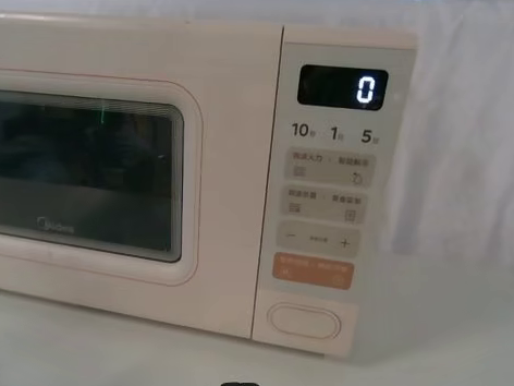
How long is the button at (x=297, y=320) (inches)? 2.2 inches.
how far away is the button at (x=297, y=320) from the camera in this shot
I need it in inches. Somewhere near 13.3 inches.
